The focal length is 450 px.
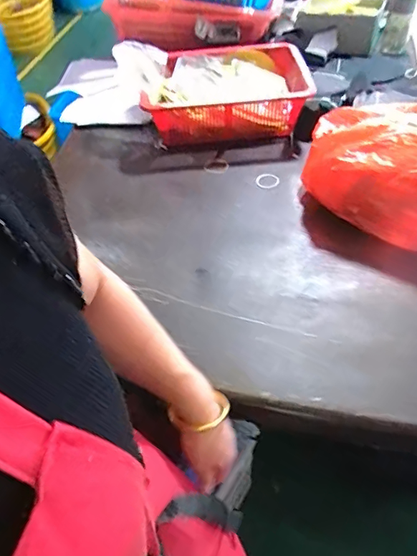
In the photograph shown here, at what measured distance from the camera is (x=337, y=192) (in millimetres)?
838

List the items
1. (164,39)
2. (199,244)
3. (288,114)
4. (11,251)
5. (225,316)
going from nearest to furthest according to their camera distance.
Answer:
(11,251) < (225,316) < (199,244) < (288,114) < (164,39)

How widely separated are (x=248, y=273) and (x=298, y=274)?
0.087 m

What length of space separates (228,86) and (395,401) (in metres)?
0.880

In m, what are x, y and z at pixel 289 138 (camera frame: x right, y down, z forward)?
(0.200, -0.346, 1.110)

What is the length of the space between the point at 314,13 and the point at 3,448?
1760 millimetres

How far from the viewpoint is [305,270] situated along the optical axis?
0.791 m

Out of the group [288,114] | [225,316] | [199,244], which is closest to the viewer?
[225,316]

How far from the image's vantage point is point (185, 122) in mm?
1091

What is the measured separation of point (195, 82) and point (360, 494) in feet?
3.812

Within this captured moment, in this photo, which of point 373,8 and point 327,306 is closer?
point 327,306

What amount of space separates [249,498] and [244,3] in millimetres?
1411

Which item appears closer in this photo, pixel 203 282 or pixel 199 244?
pixel 203 282

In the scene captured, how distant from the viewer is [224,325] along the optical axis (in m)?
0.725

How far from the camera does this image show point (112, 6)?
142.8 cm

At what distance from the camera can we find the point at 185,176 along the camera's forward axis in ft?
3.373

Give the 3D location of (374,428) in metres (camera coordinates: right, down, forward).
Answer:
(0.229, 0.208, 0.615)

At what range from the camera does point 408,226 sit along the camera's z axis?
2.654 feet

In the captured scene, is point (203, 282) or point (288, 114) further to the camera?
point (288, 114)

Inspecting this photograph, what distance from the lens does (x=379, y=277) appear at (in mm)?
769

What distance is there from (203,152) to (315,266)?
1.497ft

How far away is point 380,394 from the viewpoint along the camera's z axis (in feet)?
2.072

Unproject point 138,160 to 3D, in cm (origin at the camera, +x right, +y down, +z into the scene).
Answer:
(-16.8, -28.2, 107.1)
